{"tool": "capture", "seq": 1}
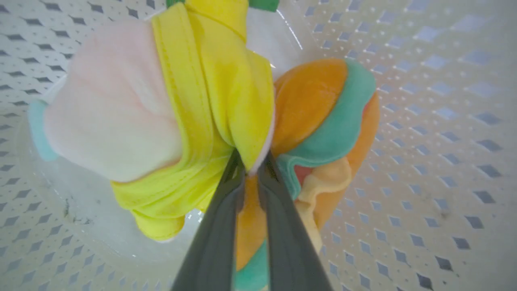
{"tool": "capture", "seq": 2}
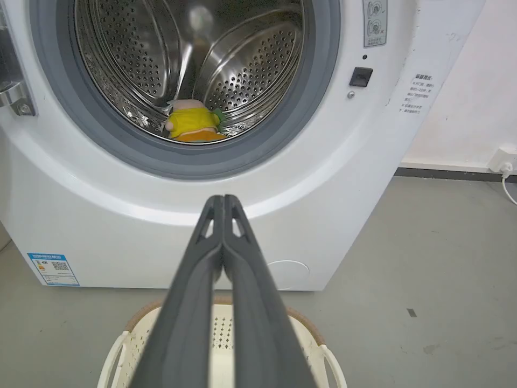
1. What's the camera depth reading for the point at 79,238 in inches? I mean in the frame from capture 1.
approx. 6.5 in
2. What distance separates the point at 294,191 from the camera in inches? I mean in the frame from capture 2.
approx. 16.4 in
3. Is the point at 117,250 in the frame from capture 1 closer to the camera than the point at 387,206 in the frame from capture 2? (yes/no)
yes
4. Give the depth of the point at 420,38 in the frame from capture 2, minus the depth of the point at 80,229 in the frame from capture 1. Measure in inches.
4.6 in
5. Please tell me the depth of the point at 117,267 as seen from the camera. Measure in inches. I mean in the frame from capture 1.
approx. 6.7 in
